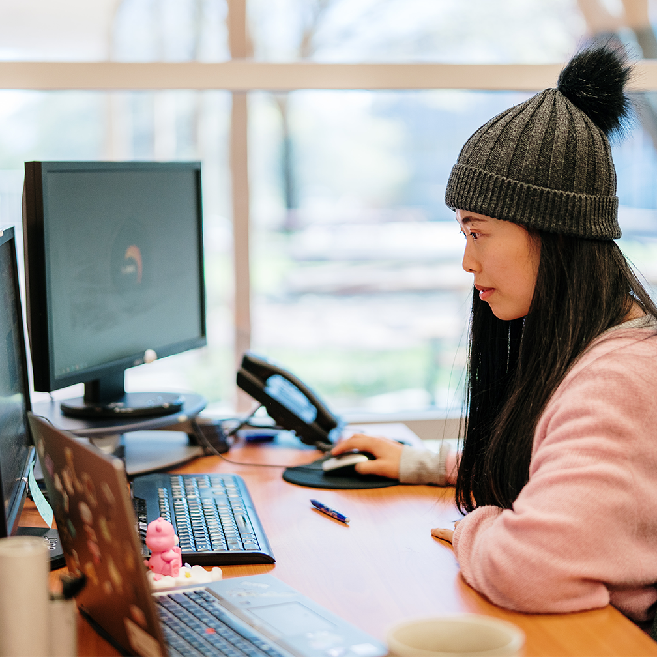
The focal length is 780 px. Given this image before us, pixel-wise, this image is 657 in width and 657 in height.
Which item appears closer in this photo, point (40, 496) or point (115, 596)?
point (115, 596)

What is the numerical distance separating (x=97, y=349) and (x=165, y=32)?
85 centimetres

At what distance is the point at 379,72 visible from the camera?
187 centimetres

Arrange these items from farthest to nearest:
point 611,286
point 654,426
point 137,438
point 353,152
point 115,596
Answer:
point 353,152 > point 137,438 > point 611,286 > point 654,426 > point 115,596

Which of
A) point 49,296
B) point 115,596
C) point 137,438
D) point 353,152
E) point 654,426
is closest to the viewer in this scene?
point 115,596

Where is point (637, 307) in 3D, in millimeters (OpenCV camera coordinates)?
(431, -30, 1085)

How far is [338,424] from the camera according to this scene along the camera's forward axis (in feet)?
5.51

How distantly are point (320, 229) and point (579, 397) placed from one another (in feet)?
3.97

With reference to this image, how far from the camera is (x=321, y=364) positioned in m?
2.09

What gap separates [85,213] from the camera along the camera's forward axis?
1.38 m

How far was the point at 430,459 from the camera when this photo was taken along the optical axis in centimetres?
139

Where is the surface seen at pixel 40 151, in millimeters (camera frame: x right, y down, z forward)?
(-688, -423, 1862)

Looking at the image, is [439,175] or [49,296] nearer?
[49,296]

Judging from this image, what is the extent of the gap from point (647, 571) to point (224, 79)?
1397 mm

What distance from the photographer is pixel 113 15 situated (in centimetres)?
183

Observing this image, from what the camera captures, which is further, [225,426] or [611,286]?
[225,426]

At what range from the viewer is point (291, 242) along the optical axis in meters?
2.02

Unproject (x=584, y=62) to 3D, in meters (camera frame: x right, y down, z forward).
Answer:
(0.37, -0.38, 1.12)

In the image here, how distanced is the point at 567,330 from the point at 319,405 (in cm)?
71

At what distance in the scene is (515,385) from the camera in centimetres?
111

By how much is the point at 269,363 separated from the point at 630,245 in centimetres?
110

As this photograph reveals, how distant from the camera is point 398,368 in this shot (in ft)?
7.02

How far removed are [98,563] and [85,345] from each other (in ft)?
2.32
